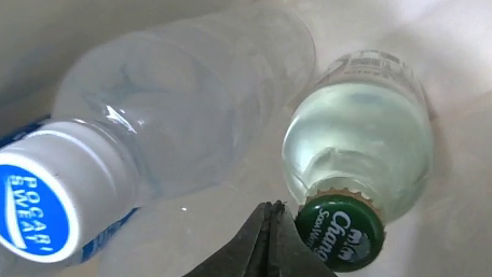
Prompt: Would shifting the green cap @ (342, 231) a little to the left in the picture bring it closer to the blue-and-white cap @ (45, 193) there?
Response: yes

Prompt: If the camera rolled a full turn around its lens axis, which side of the image would the green cap @ (342, 231) be on, left or right?
Response: right

